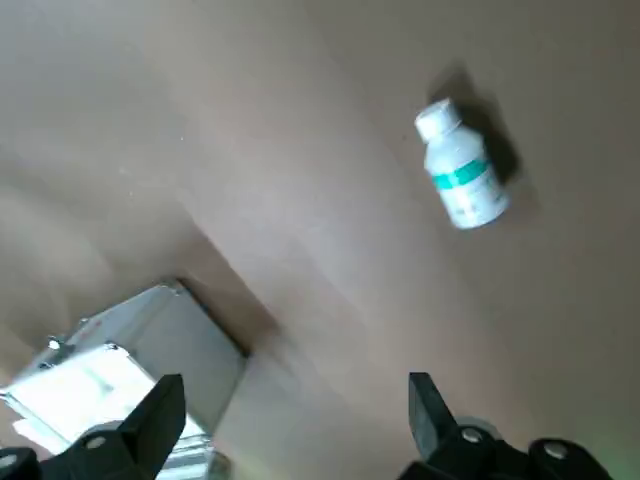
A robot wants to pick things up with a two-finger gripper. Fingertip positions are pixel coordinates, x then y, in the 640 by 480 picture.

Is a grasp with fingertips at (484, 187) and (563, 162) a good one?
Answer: No

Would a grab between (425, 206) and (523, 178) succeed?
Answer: Yes

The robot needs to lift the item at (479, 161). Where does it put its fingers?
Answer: [[419, 177], [498, 140]]

